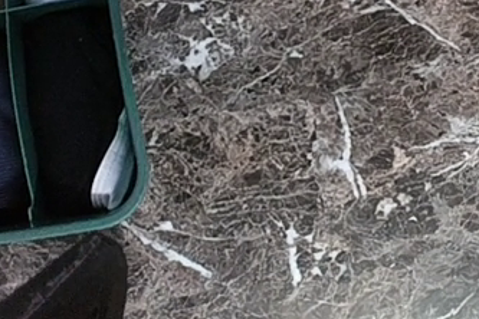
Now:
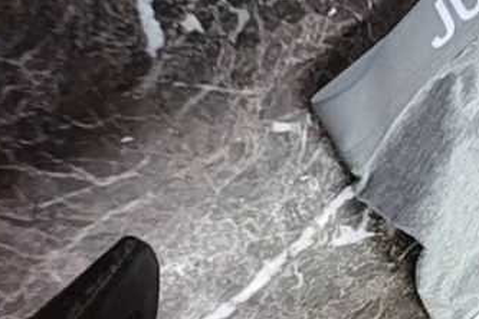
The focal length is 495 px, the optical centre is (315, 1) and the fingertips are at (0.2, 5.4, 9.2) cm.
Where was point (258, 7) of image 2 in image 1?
[351, 263]
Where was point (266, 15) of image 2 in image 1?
[355, 267]
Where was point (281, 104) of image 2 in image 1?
[359, 311]
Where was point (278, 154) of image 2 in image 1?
out of view
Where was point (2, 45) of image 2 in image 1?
[218, 275]
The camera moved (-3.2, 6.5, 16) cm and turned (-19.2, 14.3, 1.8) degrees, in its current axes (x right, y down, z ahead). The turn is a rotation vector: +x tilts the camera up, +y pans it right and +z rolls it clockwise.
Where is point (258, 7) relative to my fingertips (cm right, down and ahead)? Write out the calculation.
In image 1: (351, 263)
Lens distortion: too large to triangulate
Estimated depth ≈ 16.9 cm
Right of the camera = (x − centre x) × depth / focal length = (258 − 315) × 16.9 / 495 = -1.9 cm
Down from the camera = (y − centre y) × depth / focal length = (7 − 1) × 16.9 / 495 = 0.2 cm
From the fingertips = (right, down, depth) − fingertips = (-1.9, 0.2, 16.9) − (0.2, 5.4, 9.2) = (-2.1, -5.2, 7.7) cm
Between the fingers? no
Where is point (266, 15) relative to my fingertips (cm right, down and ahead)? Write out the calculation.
In image 1: (355, 267)
Lens distortion: too large to triangulate
Estimated depth ≈ 17.1 cm
Right of the camera = (x − centre x) × depth / focal length = (266 − 315) × 17.1 / 495 = -1.7 cm
Down from the camera = (y − centre y) × depth / focal length = (15 − 1) × 17.1 / 495 = 0.5 cm
From the fingertips = (right, down, depth) − fingertips = (-1.7, 0.5, 17.1) − (0.2, 5.4, 9.2) = (-1.9, -4.9, 7.9) cm
Between the fingers? no
